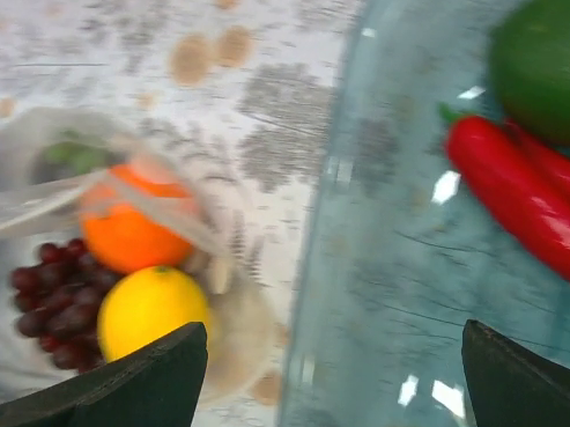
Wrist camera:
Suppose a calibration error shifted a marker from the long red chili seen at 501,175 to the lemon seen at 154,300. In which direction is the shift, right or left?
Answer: left
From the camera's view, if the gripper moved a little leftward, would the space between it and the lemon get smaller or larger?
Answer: smaller
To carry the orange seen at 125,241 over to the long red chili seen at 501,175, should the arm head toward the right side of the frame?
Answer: yes
